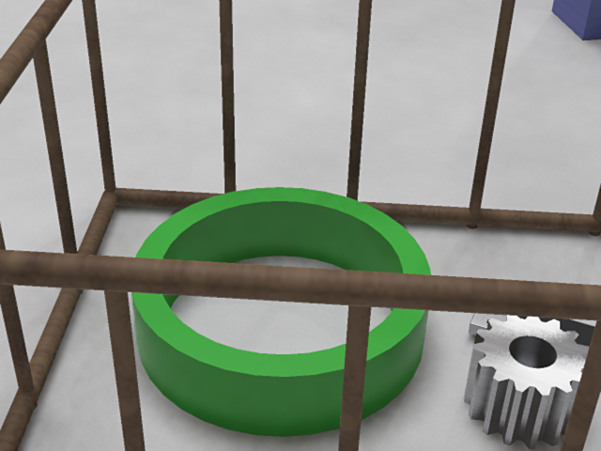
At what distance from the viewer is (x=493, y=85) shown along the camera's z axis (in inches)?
12.34

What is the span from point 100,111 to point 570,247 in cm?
17.9

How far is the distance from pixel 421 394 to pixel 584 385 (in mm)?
104

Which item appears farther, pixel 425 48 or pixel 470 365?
pixel 425 48

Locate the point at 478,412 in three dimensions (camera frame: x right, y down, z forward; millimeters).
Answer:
(52, 54, 268)

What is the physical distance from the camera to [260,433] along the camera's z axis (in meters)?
0.263

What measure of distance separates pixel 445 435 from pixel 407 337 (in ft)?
0.100

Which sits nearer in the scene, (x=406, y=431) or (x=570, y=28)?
(x=406, y=431)

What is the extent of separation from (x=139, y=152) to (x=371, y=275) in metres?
0.238

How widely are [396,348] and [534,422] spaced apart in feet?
0.141

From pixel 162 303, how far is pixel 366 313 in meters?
0.115

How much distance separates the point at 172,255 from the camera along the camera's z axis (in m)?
0.300

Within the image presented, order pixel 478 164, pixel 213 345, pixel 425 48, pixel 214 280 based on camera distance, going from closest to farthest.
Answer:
pixel 214 280
pixel 213 345
pixel 478 164
pixel 425 48

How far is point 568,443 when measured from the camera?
7.40 inches

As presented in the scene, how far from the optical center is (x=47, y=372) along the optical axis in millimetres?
275

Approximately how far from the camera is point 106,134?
1.101 feet

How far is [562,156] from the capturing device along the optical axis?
39.3cm

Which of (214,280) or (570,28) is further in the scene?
(570,28)

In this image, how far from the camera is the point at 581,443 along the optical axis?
0.613 feet

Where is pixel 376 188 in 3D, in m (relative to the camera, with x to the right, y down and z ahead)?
(0.030, -0.015, 0.370)

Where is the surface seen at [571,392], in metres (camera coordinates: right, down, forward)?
(0.074, 0.045, 0.251)

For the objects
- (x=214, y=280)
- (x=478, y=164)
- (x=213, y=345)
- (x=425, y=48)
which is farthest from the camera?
(x=425, y=48)

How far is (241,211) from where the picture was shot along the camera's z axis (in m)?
0.317
